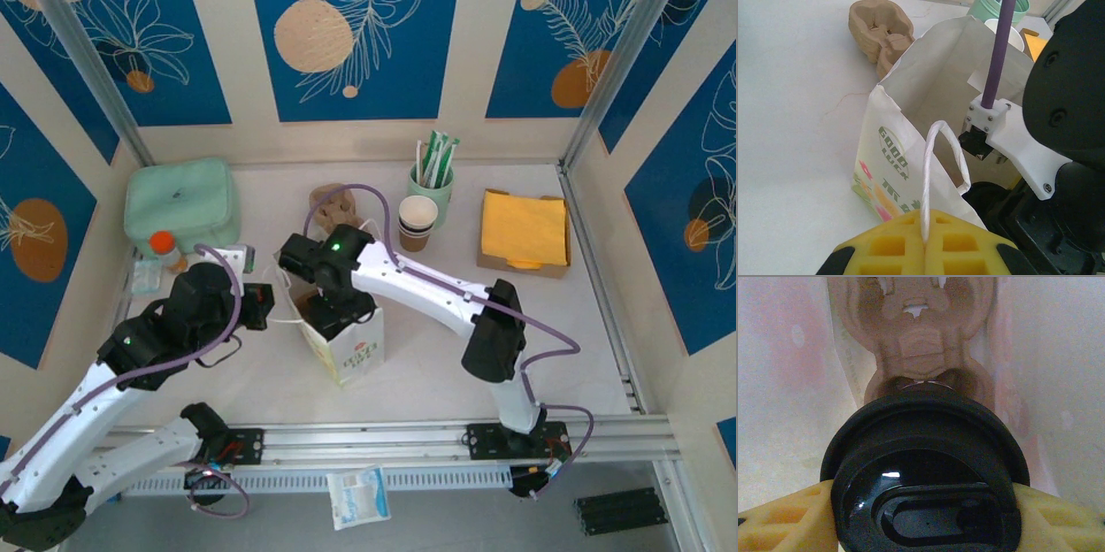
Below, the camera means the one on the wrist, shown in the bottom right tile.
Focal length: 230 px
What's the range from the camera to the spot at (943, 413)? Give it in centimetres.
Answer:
8.1 centimetres
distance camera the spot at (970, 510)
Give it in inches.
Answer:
2.9 inches
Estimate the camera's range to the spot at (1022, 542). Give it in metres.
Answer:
0.078 metres
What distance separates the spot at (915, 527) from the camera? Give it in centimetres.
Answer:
8.0 centimetres
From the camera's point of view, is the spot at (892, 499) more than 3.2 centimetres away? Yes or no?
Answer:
Yes
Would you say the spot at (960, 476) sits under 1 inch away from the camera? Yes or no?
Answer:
No
